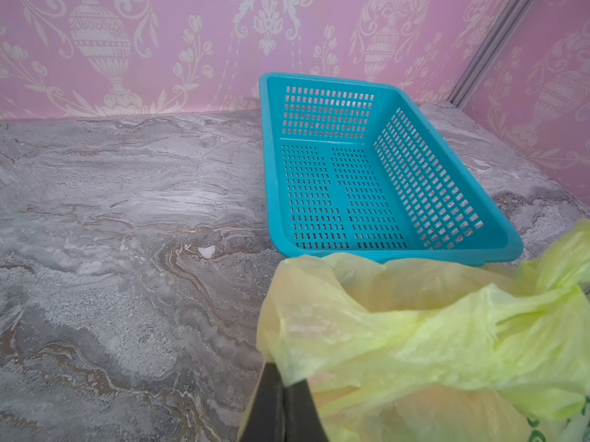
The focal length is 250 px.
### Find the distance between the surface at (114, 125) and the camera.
around 43.3 centimetres

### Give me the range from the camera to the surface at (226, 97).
around 52.8 centimetres

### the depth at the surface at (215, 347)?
around 25.3 centimetres

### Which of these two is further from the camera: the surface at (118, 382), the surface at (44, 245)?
the surface at (44, 245)

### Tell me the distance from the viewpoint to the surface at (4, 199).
around 30.7 centimetres

